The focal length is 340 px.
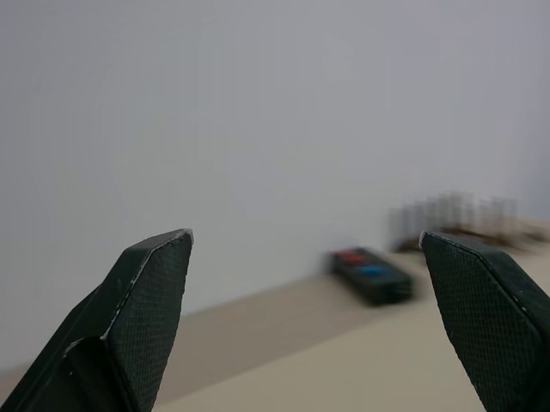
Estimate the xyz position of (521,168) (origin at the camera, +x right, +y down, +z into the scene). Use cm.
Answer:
(62.9, -10.4, 85.5)

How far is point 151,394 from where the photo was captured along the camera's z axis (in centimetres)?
7.2

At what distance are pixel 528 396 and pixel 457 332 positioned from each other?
2.2 centimetres

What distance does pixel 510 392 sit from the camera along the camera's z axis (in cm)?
6.5

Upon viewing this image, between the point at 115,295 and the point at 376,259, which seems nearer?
the point at 115,295

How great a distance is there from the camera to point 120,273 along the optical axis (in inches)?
2.70

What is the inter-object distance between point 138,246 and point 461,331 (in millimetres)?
80

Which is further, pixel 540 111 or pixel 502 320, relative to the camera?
pixel 540 111

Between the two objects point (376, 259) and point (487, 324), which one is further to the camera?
point (376, 259)

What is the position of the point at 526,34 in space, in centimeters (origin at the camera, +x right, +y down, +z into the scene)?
(60.6, -42.3, 80.5)

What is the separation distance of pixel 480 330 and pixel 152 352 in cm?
7.2

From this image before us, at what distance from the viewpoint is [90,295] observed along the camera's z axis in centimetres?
6.6

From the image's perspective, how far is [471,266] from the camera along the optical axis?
0.078 meters

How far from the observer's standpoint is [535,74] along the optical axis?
83.2 cm

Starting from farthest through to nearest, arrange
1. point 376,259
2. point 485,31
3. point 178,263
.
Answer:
point 485,31 > point 376,259 > point 178,263

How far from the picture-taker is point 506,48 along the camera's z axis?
2.595 feet

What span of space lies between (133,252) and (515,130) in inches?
39.49

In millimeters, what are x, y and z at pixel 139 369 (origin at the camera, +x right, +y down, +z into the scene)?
(-27, 32, 67)

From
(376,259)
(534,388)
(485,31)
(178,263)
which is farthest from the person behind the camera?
(485,31)

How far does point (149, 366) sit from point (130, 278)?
0.021m

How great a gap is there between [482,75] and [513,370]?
90.3cm

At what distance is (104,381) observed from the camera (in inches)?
2.38

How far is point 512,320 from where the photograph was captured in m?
0.064
